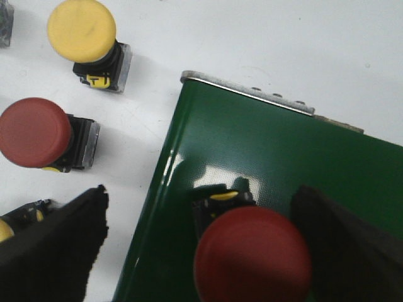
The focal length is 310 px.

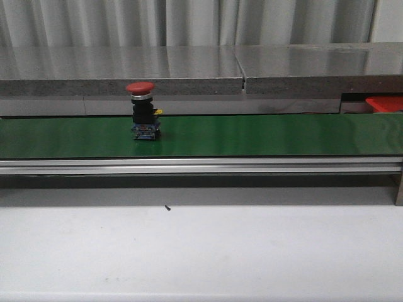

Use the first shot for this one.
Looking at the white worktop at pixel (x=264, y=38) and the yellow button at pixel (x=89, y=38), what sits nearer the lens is the yellow button.
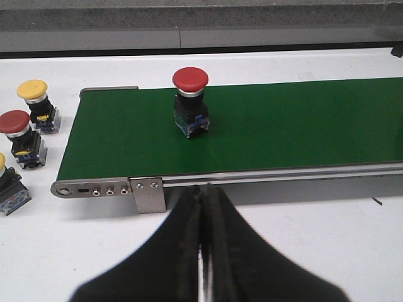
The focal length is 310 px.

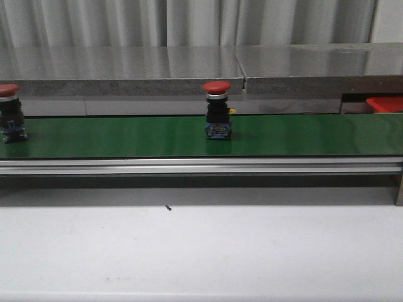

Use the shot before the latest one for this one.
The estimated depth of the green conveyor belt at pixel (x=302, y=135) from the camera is thirty-seven centimetres.
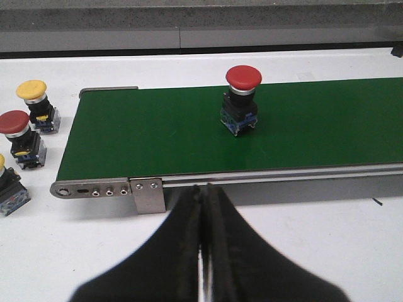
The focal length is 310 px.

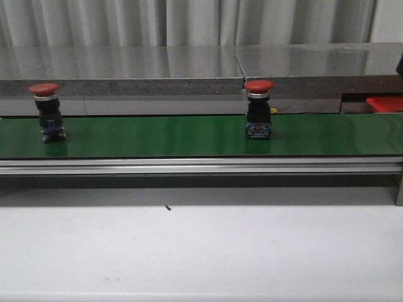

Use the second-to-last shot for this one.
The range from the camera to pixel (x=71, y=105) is fifty centimetres.
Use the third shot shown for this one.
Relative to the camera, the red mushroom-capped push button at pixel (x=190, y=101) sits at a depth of thirty-three centimetres.
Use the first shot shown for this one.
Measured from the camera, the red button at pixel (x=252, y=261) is nine centimetres away.
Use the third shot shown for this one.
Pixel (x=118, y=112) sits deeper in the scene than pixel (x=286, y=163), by five centimetres.
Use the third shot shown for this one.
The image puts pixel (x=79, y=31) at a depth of fifty-six centimetres.
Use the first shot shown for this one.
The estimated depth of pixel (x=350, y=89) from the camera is twenty-six centimetres.
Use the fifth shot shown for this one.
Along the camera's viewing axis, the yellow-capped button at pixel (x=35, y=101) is forty-one centimetres out.
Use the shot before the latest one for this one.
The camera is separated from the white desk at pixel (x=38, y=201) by thirty-eight centimetres.
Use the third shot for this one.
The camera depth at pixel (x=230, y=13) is fifty-five centimetres.
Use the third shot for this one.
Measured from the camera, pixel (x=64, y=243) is thirty-five centimetres away.
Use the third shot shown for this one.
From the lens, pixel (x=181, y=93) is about thirty-two centimetres away.
